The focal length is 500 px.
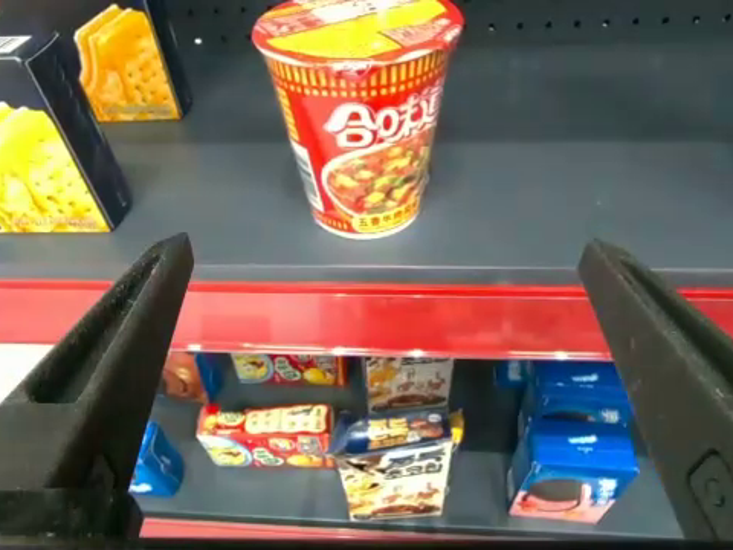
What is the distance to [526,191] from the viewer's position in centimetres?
29.9

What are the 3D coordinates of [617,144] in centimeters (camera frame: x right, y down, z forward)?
(16.3, -8.5, 33.2)

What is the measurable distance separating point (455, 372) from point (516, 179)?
384 mm

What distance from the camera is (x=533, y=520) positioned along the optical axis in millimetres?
524

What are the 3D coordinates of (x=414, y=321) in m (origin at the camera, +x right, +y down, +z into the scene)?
(0.025, 0.024, 0.262)

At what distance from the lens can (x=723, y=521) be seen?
79 mm

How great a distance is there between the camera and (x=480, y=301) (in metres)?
0.26

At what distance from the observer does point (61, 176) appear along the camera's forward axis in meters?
0.26

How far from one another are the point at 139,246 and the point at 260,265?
0.242ft

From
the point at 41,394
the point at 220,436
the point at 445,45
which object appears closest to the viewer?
the point at 41,394

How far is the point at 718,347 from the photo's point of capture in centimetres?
9.1

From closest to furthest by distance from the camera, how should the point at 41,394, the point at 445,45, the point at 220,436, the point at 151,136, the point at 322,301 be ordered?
the point at 41,394 → the point at 445,45 → the point at 322,301 → the point at 151,136 → the point at 220,436

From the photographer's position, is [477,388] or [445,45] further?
[477,388]

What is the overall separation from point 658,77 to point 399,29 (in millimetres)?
284

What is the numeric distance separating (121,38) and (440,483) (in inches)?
18.14

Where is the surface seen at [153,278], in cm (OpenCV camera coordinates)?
(-4.4, 0.1, 10.2)

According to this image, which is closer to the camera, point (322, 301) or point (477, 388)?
point (322, 301)

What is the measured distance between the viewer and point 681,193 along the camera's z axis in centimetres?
29.7

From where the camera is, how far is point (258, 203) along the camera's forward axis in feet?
0.98

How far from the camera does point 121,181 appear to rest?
11.54 inches

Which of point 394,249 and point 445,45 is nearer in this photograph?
point 445,45

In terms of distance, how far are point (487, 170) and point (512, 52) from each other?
0.565 ft
